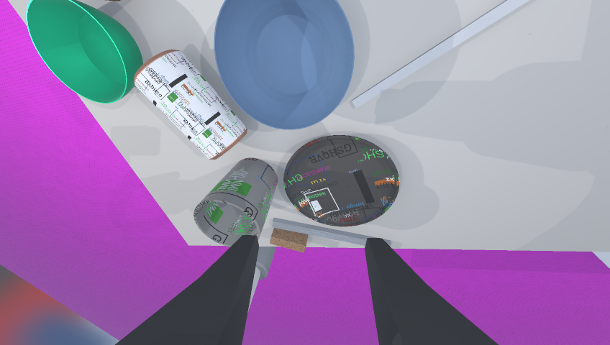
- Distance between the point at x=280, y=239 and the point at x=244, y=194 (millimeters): 168
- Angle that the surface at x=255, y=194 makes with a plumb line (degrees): 3
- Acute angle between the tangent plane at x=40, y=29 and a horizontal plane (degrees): 77
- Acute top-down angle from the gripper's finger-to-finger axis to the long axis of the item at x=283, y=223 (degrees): 6
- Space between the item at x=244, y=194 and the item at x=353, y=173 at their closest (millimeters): 14
